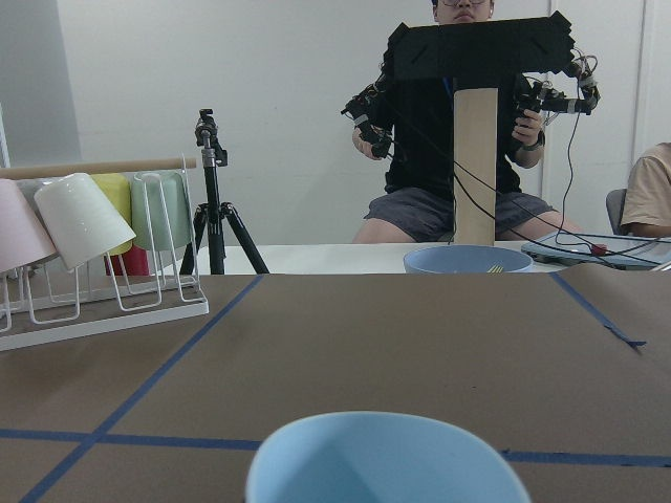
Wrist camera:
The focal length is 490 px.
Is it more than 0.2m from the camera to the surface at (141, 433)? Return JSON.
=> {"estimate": true}
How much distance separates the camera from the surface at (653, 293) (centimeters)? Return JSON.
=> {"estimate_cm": 55.2}
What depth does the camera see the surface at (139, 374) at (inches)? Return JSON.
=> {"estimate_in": 16.3}
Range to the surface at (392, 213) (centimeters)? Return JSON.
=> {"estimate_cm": 147.8}
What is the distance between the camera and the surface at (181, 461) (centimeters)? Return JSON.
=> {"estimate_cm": 29.8}
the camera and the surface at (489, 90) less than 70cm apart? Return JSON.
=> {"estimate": false}
